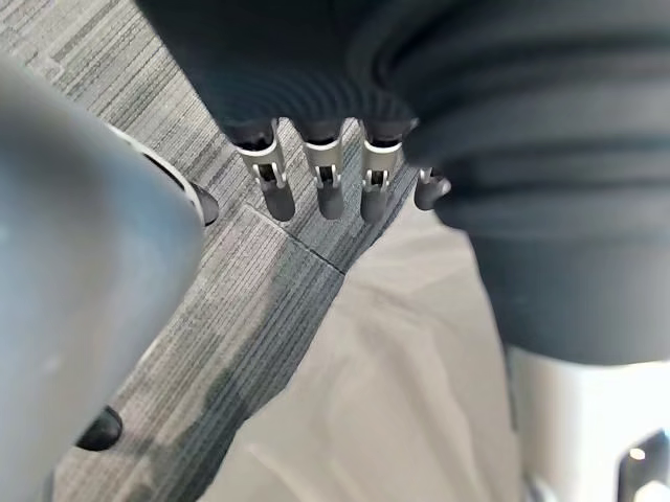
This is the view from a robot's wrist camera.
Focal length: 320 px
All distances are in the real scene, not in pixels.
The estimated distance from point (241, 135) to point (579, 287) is 10.4cm.
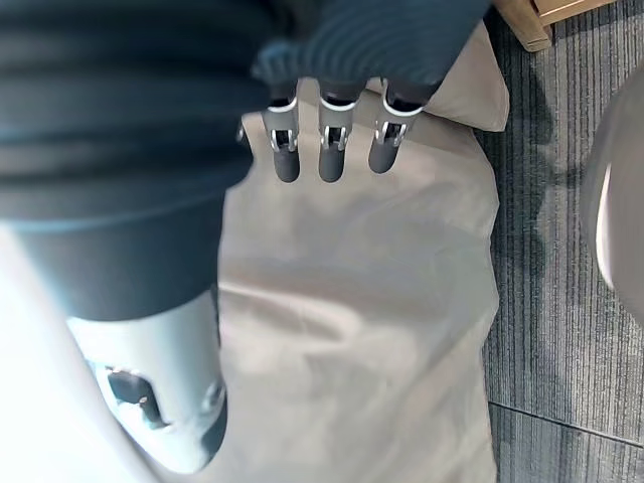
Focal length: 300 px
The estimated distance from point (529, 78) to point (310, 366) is 54.0cm.
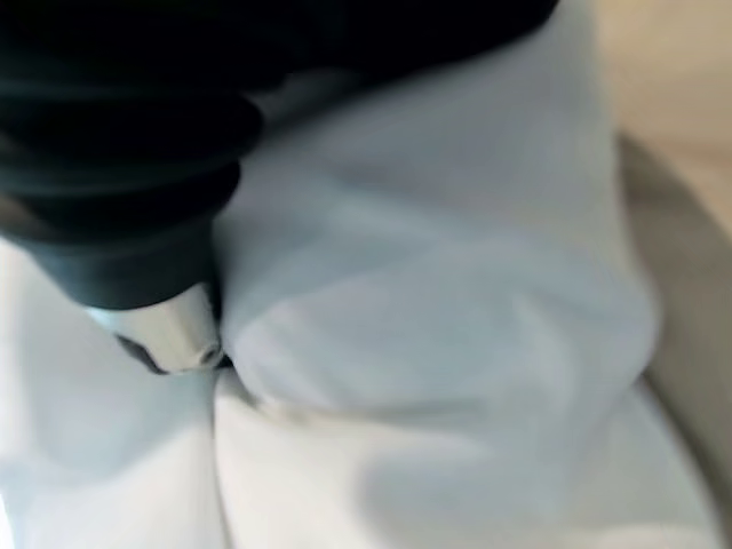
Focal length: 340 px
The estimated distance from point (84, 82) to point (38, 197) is 3.4cm.
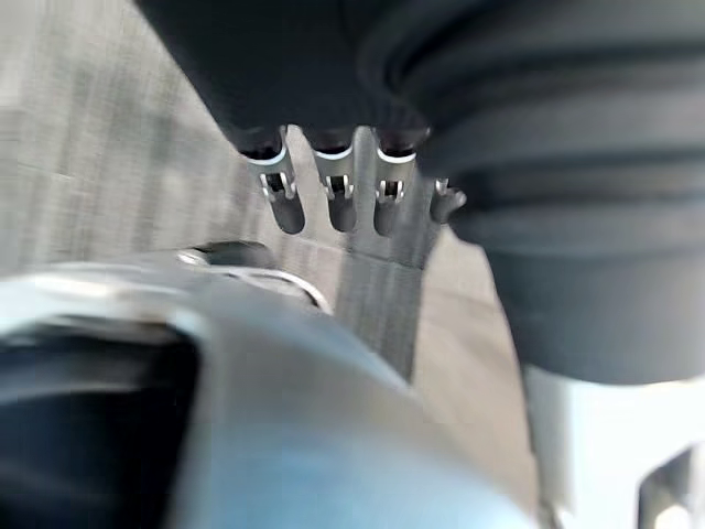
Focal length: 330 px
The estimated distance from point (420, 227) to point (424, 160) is 54.9cm.
